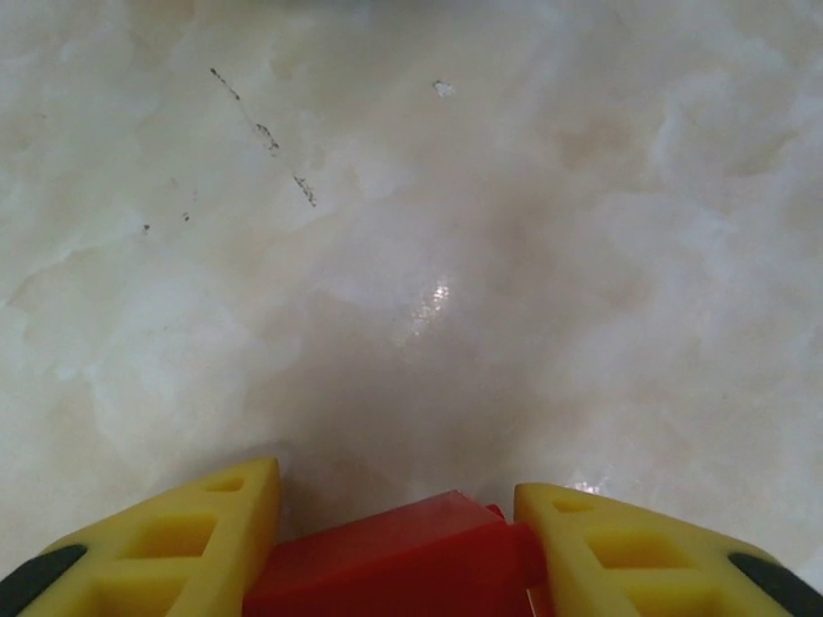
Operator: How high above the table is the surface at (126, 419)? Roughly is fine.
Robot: roughly 0 centimetres
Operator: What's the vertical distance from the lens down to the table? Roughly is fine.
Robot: roughly 10 centimetres
